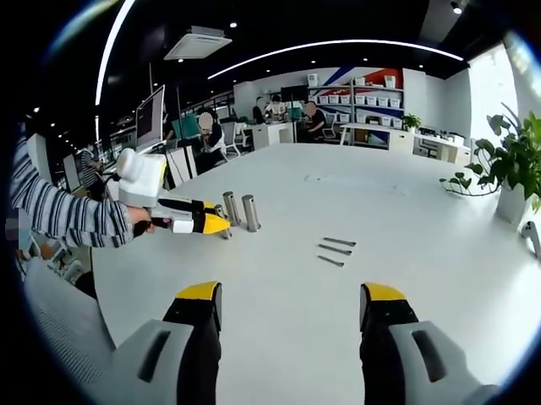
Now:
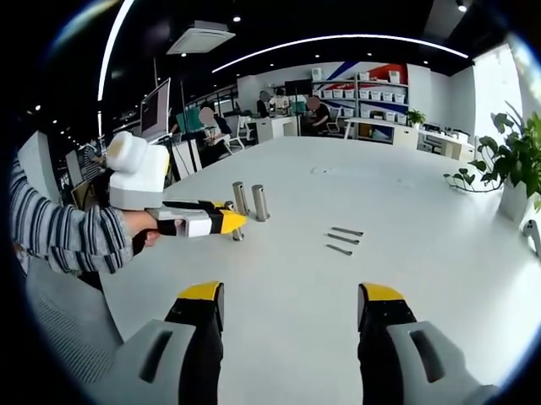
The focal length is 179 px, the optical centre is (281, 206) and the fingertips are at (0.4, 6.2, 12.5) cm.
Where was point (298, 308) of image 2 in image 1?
[289, 318]
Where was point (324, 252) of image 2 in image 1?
[316, 263]
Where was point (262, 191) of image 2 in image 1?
[252, 201]
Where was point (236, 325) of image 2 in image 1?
[230, 330]
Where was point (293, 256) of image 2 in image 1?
[284, 266]
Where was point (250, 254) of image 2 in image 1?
[242, 262]
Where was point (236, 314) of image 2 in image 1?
[231, 319]
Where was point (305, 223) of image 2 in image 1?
[297, 233]
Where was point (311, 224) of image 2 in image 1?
[303, 233]
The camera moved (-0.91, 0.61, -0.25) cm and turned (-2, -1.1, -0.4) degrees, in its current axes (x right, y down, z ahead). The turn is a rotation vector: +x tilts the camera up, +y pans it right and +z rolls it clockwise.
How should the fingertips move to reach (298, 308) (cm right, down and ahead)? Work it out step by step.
Same point in image 1: (289, 318)
Lens distortion: too large to triangulate
Depth by eye ~ 17.3 cm
Right of the camera ~ 1.9 cm
Down from the camera ~ 11.3 cm
From the fingertips = (right, down, depth) - fingertips = (1.9, 11.3, 17.3) - (0.4, 6.2, 12.5) = (1.5, 5.1, 4.8) cm
If I closed now, would that point be between the fingertips? no
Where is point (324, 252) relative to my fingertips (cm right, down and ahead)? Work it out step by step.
Same point in image 1: (316, 263)
Lens distortion: small
Without the rotation = (316, 263) rotated by (2, 1.1, 0.4) degrees = (319, 257)
Parallax in x = 319 - 324 = -5 px, too small to triangulate
Depth by eye ~ 24.3 cm
Right of the camera ~ 6.2 cm
Down from the camera ~ 6.6 cm
From the fingertips = (right, down, depth) - fingertips = (6.2, 6.6, 24.3) - (0.4, 6.2, 12.5) = (5.8, 0.4, 11.8) cm
If I closed now, would that point be between the fingertips? no
